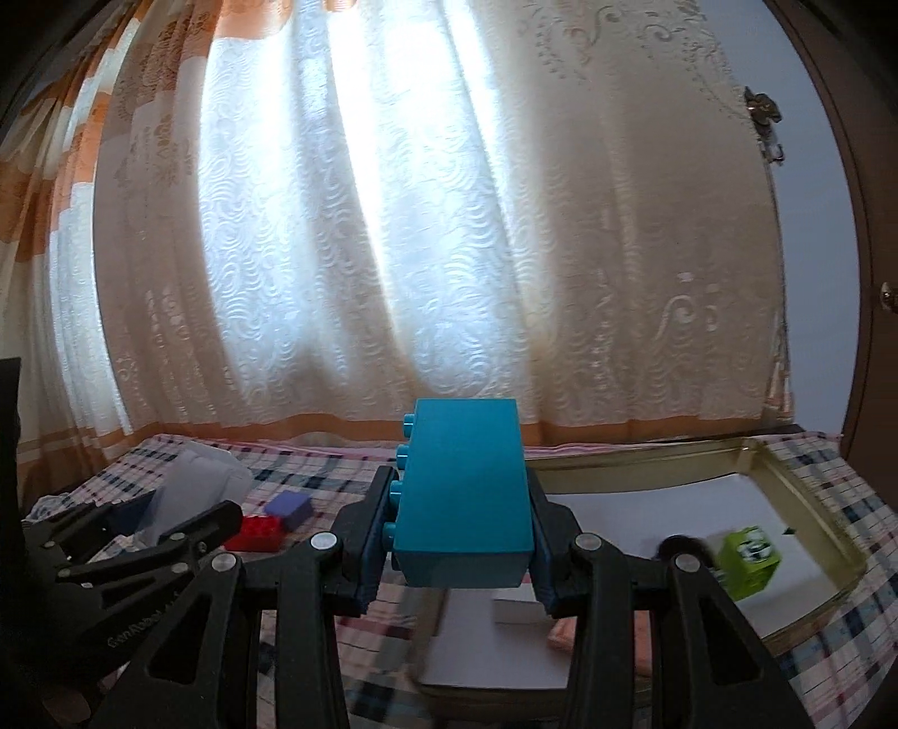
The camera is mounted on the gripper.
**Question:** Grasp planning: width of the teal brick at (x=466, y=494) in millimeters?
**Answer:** To fit around the teal brick at (x=466, y=494), the fingers should spread 41 millimeters.

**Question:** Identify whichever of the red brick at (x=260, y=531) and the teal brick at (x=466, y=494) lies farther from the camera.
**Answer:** Depth comparison of the red brick at (x=260, y=531) and the teal brick at (x=466, y=494): the farther is the red brick.

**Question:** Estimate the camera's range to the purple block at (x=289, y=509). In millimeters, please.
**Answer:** In camera coordinates, the purple block at (x=289, y=509) has a depth of 288 millimeters.

